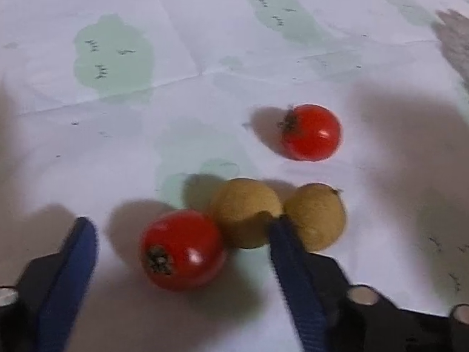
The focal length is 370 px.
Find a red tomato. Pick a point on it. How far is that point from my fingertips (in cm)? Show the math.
Where the fingertips would meet: pixel (182, 224), depth ≈ 13.1 cm
Red tomato: pixel (183, 249), depth ≈ 11.1 cm
Ahead = object depth - fingertip depth = 11.1 - 13.1 = -2.0 cm
Right of the fingertips ≈ 0.0 cm
Down from the fingertips ≈ 0.3 cm
Distance = √(ahead² + right² + down²) = √((-2.0)² + 0.0² + 0.3²) = 2.0 cm
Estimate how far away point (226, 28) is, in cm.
22.5
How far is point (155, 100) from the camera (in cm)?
18.1
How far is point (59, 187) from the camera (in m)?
0.146
